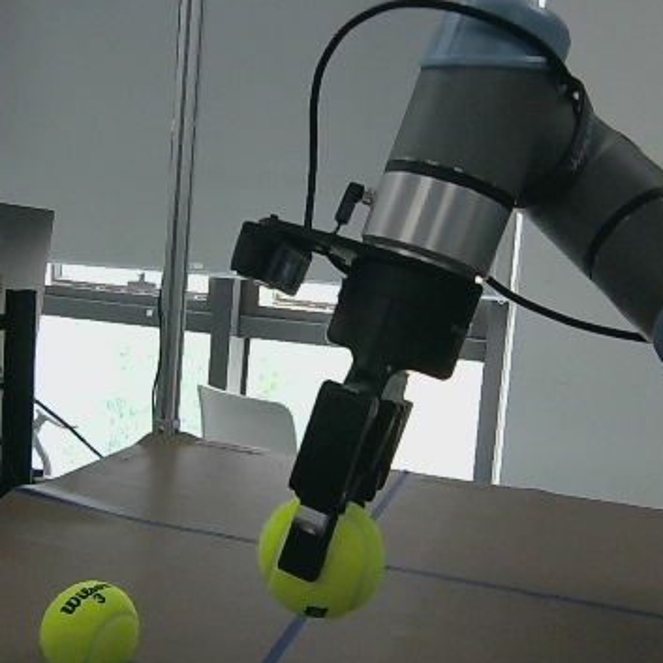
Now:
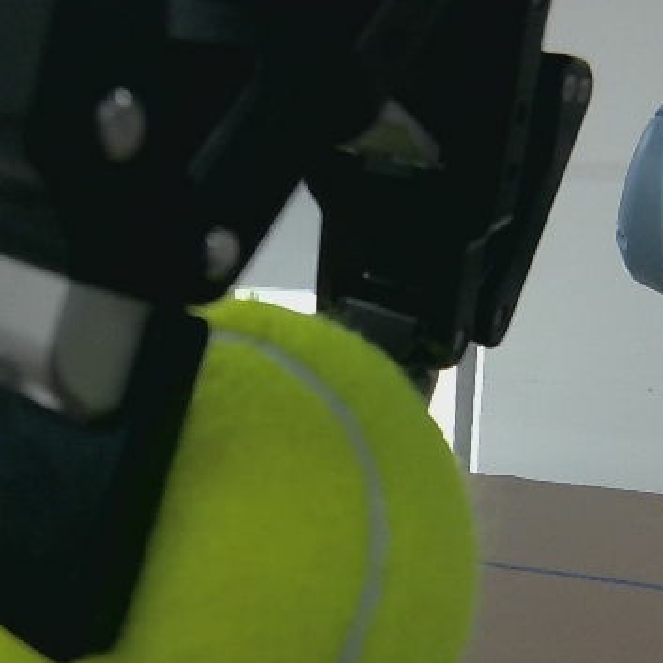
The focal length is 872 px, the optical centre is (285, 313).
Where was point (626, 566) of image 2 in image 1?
[656, 596]
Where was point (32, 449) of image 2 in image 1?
on the gripper
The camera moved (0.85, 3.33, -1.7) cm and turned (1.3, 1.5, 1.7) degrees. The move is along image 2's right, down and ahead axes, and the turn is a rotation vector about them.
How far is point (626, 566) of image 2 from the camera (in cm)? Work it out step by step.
Match in image 1: (656, 596)
Lens distortion: small
Corrected for the turn = (656, 596) rotated by (-1.3, -1.5, -1.7) degrees = (640, 604)
Parallax in y = 604 − 566 = 38 px
Pixels from centre = 604 − 313 = 291 px
Depth = (focal length × move down − pixels from centre × move ahead) / parallax = (872 × 3.33 − 291 × (-1.7)) / 38 = (2903.76 − (-494.7)) / 38 = 3398.46 / 38 = 89.4 cm
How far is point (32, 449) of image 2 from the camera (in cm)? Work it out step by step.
Match in image 1: it moves with the camera, so can't triangulate
Depth ≈ 9.6 cm
